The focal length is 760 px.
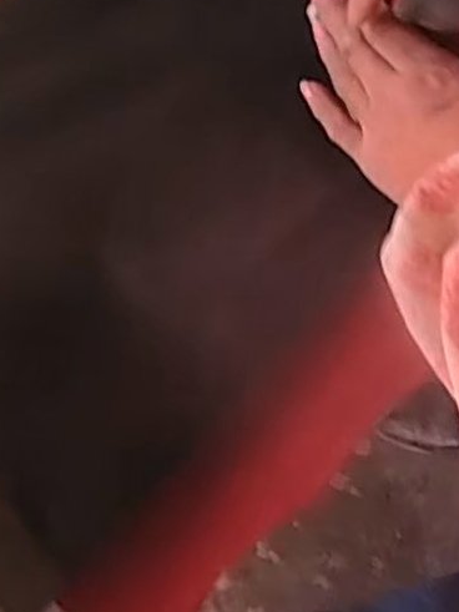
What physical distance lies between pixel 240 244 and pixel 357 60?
12.6 cm

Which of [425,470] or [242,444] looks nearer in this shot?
[242,444]

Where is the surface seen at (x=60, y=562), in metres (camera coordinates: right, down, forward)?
(-0.087, 0.126, 0.411)

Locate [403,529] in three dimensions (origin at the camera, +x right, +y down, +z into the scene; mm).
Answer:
(248, 312, 1209)

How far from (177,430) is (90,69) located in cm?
22.3

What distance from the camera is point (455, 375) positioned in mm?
355

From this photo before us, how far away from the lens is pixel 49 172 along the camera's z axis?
17.73 inches

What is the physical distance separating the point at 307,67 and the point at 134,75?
0.362ft

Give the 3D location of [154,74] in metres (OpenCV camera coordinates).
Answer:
(-0.048, -0.147, 0.465)

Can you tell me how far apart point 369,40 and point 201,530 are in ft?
0.904

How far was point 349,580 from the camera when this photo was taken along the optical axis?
1191 mm

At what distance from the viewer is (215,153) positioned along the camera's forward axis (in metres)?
0.459

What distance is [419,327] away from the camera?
396 millimetres

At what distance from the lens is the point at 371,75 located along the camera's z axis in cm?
40.1

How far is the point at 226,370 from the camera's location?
1.469ft

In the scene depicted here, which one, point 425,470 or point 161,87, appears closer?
point 161,87

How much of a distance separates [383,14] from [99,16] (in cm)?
18.9

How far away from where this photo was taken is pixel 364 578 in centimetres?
119.3

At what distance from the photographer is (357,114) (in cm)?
42.0

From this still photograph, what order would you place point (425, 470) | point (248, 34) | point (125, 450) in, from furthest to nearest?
point (425, 470) → point (248, 34) → point (125, 450)

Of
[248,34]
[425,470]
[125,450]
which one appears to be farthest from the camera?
[425,470]

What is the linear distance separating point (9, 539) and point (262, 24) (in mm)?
339

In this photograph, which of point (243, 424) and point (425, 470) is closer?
point (243, 424)
